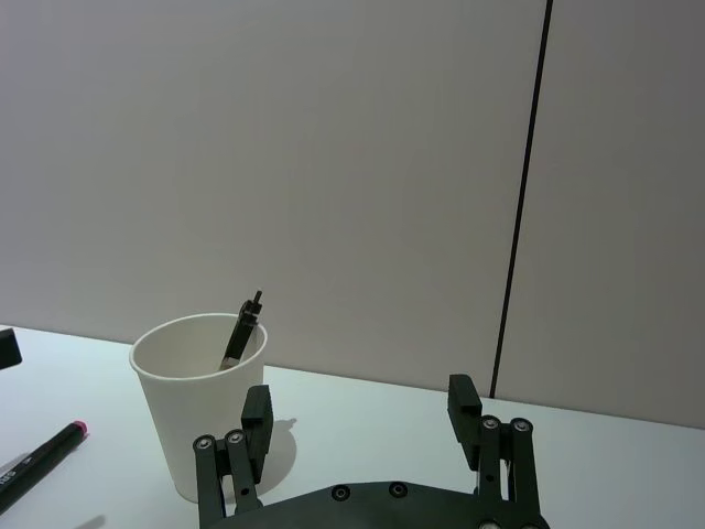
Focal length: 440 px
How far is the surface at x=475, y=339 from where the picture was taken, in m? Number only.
0.401
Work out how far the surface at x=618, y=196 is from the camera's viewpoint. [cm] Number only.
32.8
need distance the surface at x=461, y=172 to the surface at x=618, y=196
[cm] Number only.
11.9
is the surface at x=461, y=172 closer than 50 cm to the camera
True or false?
True
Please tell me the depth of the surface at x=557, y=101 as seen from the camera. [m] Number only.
0.316
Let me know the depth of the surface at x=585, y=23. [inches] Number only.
11.6
